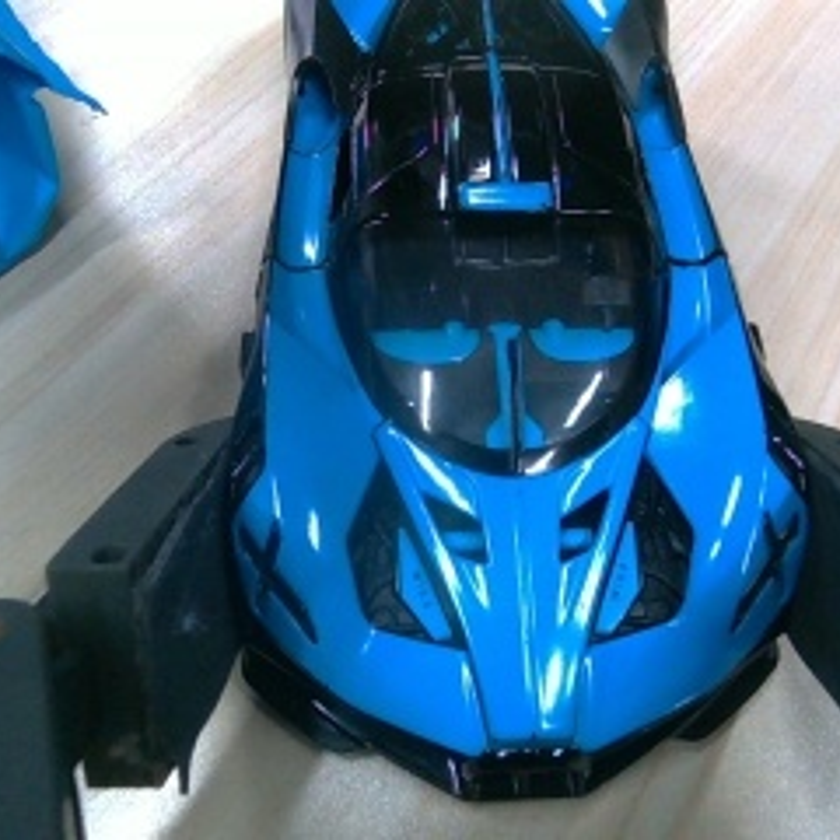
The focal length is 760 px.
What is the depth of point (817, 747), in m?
0.096
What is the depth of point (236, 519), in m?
0.078
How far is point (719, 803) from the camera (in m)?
0.092
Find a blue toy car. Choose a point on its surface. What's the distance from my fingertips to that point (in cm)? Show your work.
Where the fingertips would meet: pixel (499, 471), depth ≈ 11.4 cm
Blue toy car: pixel (519, 467), depth ≈ 7.9 cm
Forward = object depth - fingertip depth = 7.9 - 11.4 = -3.5 cm
Right of the fingertips ≈ -0.1 cm
Down from the fingertips ≈ -0.3 cm
Total distance = √(forward² + right² + down²) = √((-3.5)² + (-0.1)² + (-0.3)²) = 3.5 cm
